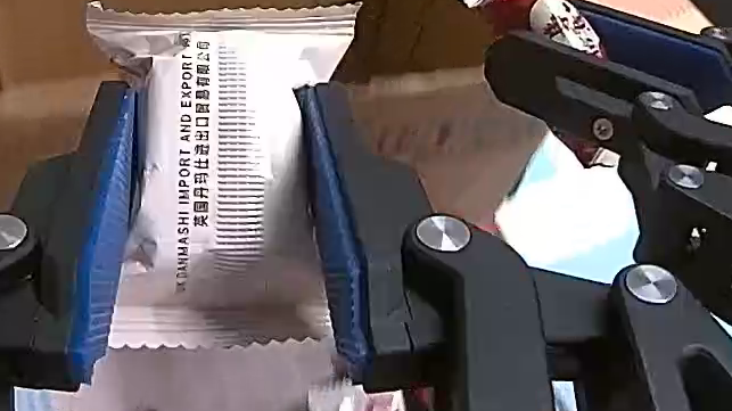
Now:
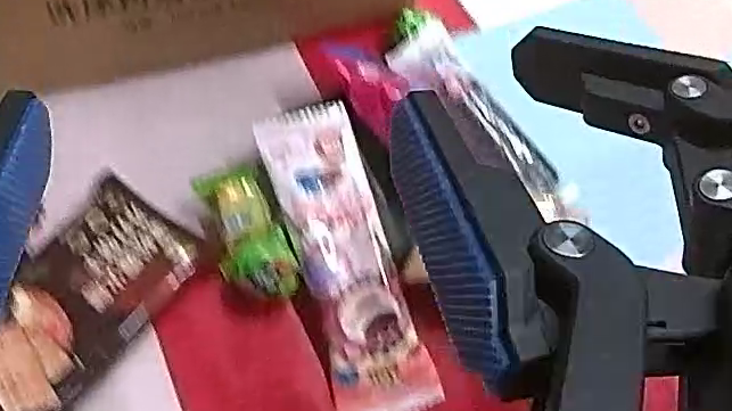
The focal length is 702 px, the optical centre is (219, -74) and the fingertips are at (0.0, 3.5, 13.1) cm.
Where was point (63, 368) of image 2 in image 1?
out of view
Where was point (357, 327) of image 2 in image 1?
out of view
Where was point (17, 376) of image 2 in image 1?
out of view
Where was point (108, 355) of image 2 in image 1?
out of view
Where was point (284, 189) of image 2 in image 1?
out of view
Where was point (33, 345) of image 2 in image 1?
out of view
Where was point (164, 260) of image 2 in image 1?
out of view
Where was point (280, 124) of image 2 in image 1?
[334, 390]
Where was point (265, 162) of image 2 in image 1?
out of view
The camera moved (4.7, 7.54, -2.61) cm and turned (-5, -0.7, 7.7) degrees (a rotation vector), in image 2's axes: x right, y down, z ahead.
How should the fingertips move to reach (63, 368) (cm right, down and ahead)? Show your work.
Same point in image 1: out of view, so can't triangulate
Estimated depth ~ 20.3 cm
Right of the camera ~ -5.4 cm
Down from the camera ~ 15.2 cm
Offset = (right, down, depth) - fingertips = (-5.4, 15.2, 20.3) - (0.0, 3.5, 13.1) = (-5.4, 11.7, 7.2) cm
Between the fingers? no
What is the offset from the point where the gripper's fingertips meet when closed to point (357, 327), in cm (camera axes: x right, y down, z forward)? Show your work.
Same point in image 1: out of view, so can't triangulate
Estimated depth ~ 21.7 cm
Right of the camera ~ 4.9 cm
Down from the camera ~ 14.3 cm
Offset = (right, down, depth) - fingertips = (4.9, 14.3, 21.7) - (0.0, 3.5, 13.1) = (4.9, 10.8, 8.6) cm
Between the fingers? no
